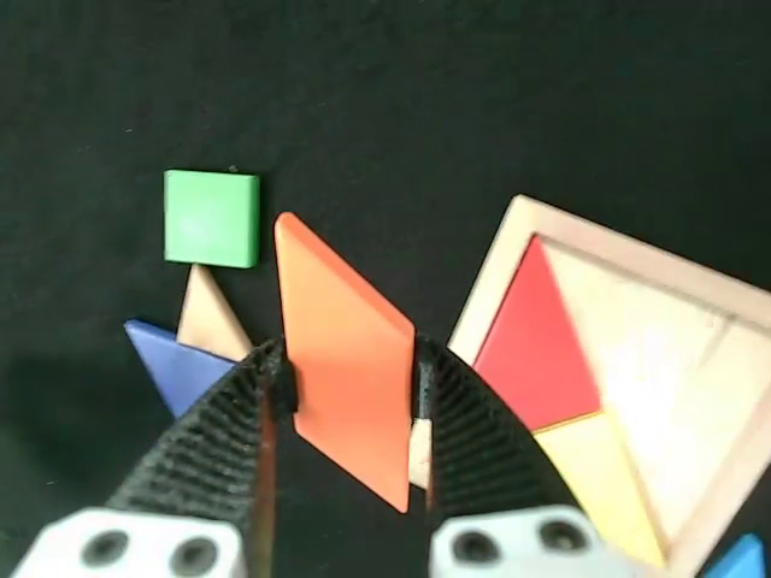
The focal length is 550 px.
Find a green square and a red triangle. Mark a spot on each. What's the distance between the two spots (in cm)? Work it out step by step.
Green square: at (212, 207), depth ≈ 21.1 cm
Red triangle: at (531, 360), depth ≈ 21.2 cm
Offset in the image plane ≈ 13.7 cm
Depth offset = 21.2 − 21.1 = 0.1 cm
Straight-line distance = √(offset in the image plane² + depth offset²) = √(13.7² + 0.1²) = 13.7 cm
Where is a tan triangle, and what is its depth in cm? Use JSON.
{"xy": [210, 328], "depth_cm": 22.8}
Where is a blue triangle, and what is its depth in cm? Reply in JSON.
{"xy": [183, 372], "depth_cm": 23.3}
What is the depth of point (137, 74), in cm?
21.3
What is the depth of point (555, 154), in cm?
19.7
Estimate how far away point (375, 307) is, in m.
0.11
